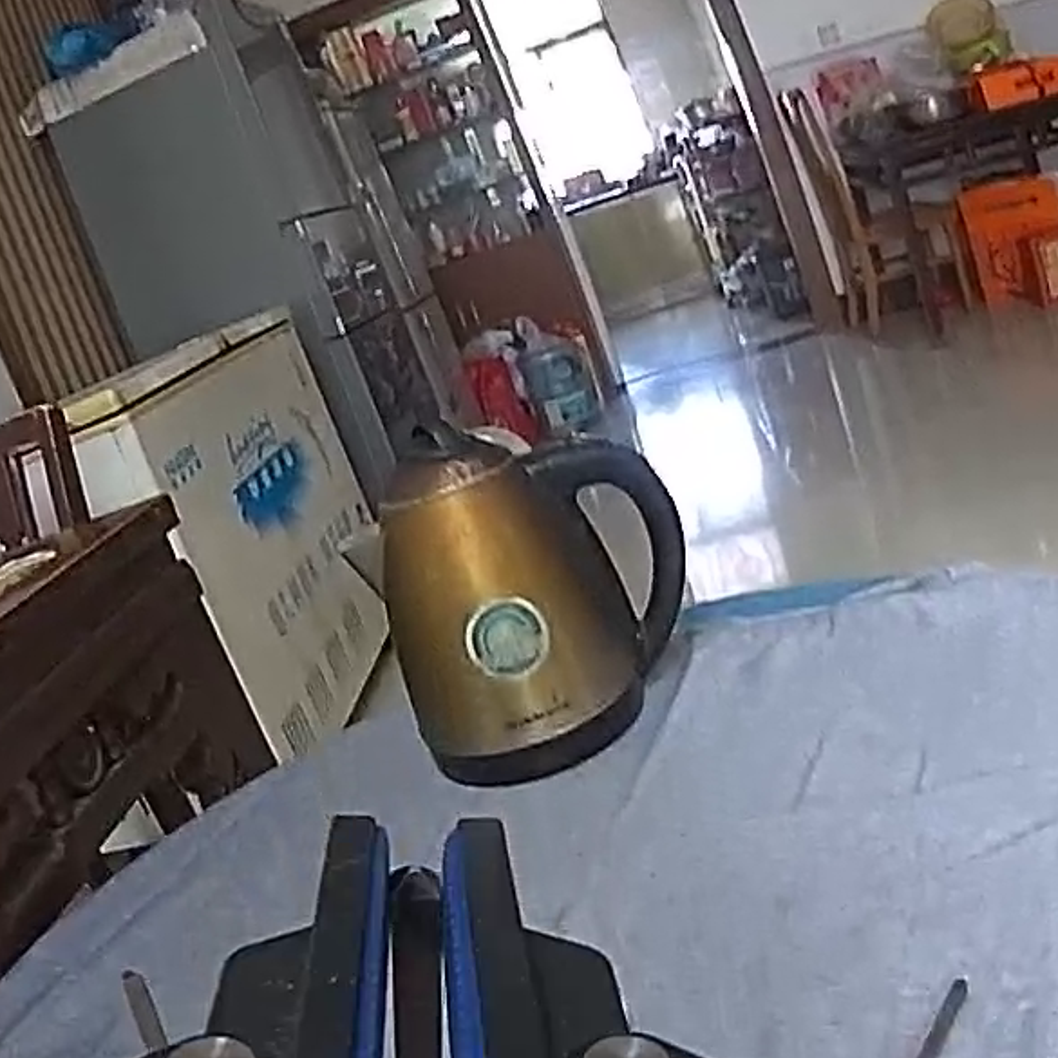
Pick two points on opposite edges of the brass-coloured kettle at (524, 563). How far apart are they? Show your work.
Real span ≈ 21.8 cm
Opposite edges: (471, 437), (602, 747)
Span in the image = √((602 - 471)² + (747 - 437)²) = 337 px
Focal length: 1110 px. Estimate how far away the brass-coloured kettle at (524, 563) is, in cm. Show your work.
Depth = focal length · real span / span in the image = 1110 · 21.8 / 337 = 71.8 cm
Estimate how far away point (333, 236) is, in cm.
324.3
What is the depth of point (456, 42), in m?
4.385
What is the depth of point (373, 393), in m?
3.122
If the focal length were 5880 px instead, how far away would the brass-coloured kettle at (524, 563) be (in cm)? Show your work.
Depth = focal length · real span / span in the image = 5880 · 21.8 / 337 = 380.4 cm
